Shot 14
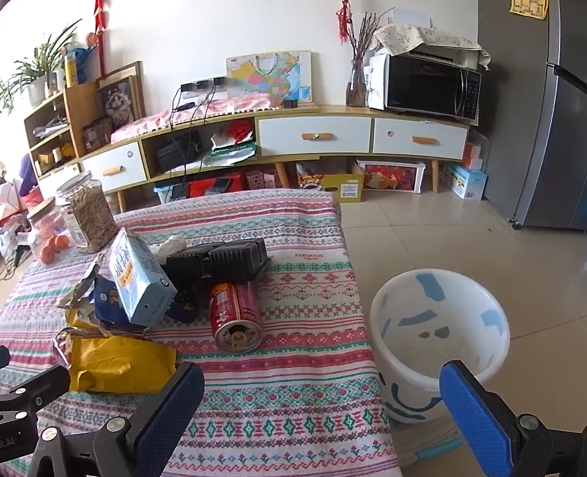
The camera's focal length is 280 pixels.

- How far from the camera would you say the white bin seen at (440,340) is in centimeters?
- 40.7 centimetres, roughly.
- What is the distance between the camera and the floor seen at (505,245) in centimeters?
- The depth is 91.3 centimetres.
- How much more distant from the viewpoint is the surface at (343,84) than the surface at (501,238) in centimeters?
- About 28.7 centimetres further away.
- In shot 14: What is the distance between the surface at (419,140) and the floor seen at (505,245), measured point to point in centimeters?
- Somewhere around 58.8 centimetres.
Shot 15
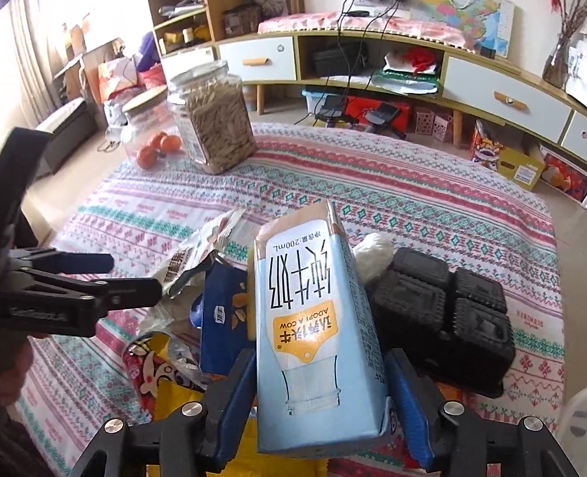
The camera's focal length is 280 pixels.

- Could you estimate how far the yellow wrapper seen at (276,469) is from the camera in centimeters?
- I'd say 12.5 centimetres.
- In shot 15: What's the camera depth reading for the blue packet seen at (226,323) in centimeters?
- Maybe 17.8 centimetres.
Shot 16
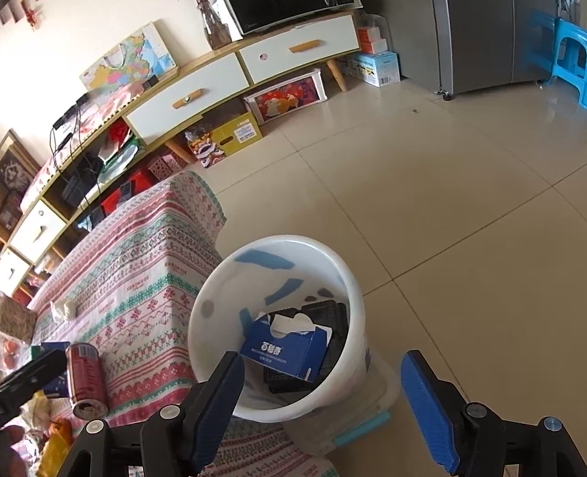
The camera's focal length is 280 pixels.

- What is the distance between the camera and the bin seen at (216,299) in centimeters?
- 30.9 centimetres.
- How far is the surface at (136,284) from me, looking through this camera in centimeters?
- Estimated at 33.4 centimetres.
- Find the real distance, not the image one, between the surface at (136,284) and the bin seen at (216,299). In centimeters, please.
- Around 12.7 centimetres, point to point.
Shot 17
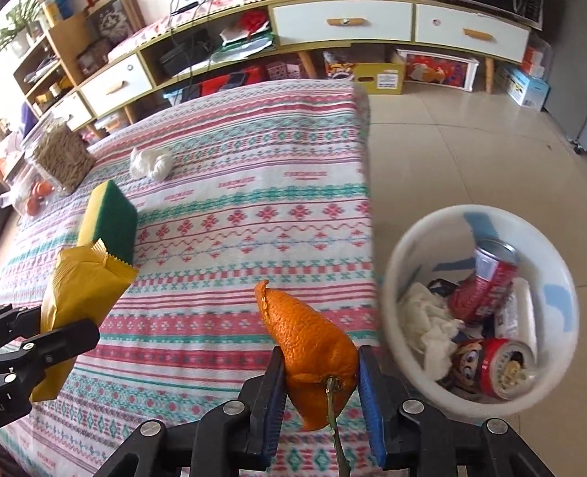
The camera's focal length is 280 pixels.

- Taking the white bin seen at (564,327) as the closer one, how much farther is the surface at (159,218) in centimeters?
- It's 12.8 centimetres deeper.
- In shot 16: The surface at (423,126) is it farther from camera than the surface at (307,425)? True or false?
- True
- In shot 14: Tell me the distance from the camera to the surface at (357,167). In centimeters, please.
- About 125.4 centimetres from the camera.
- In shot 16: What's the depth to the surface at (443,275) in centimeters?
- Looks like 51.9 centimetres.
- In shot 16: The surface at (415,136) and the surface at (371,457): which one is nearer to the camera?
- the surface at (371,457)
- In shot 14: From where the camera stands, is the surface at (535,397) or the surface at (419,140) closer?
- The surface at (535,397) is in front.
